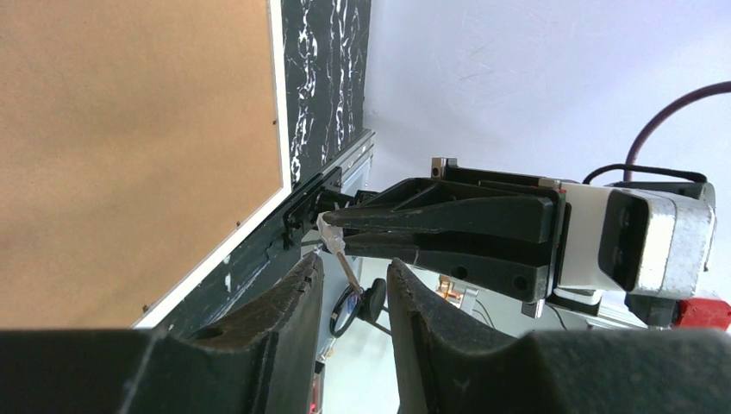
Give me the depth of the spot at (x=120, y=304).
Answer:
Somewhere near 28 centimeters.
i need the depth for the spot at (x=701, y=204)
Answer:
The depth is 16 centimeters.
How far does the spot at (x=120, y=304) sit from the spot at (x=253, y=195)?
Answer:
Straight line: 17 centimeters.
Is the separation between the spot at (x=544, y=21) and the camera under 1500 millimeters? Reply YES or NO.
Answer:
YES
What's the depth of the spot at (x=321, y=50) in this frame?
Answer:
53 centimeters.
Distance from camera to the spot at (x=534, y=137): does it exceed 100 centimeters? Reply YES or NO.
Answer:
NO
